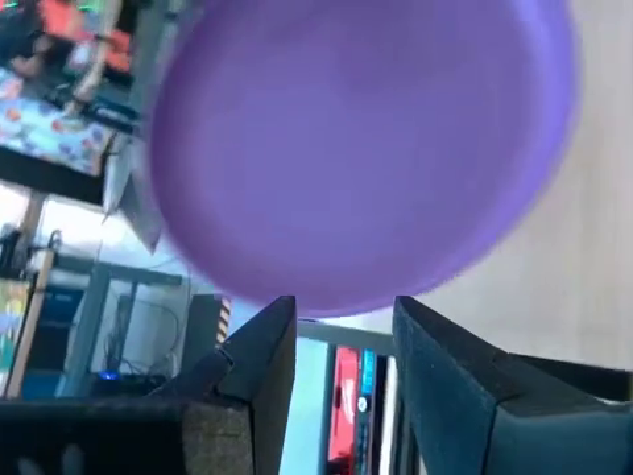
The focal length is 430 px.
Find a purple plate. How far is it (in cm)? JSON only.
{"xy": [359, 127], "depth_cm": 20.1}
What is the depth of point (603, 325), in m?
0.18
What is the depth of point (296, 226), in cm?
19.5
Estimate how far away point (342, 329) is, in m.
0.25
